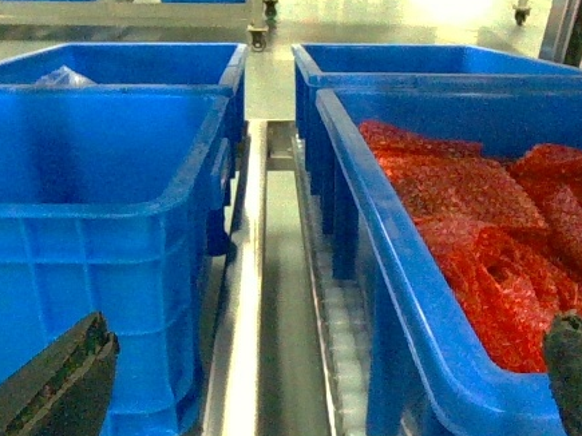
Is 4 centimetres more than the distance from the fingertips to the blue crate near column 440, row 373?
no
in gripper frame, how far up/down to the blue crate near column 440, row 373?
6.1 centimetres down
